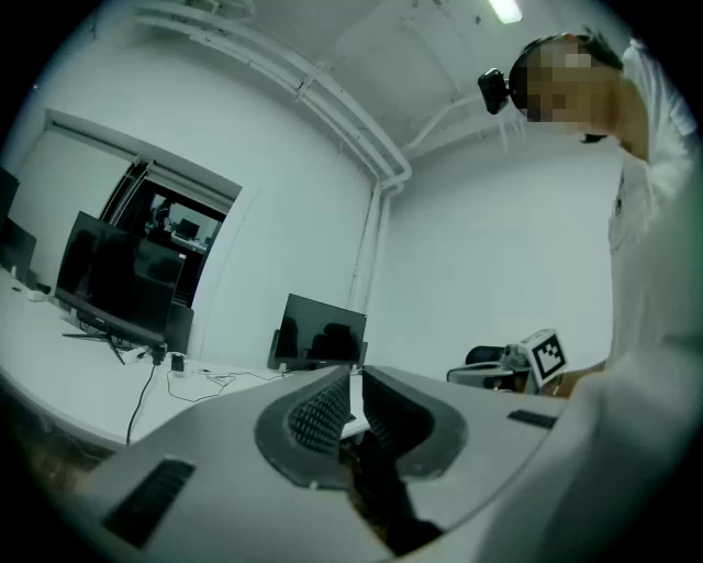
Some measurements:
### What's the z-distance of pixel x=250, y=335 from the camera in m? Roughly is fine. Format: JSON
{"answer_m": 0.88}

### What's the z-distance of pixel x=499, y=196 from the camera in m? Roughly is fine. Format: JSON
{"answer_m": 1.08}

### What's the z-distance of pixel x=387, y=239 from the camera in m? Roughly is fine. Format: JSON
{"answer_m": 1.80}

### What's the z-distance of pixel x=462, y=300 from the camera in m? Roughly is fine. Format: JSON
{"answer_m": 1.12}

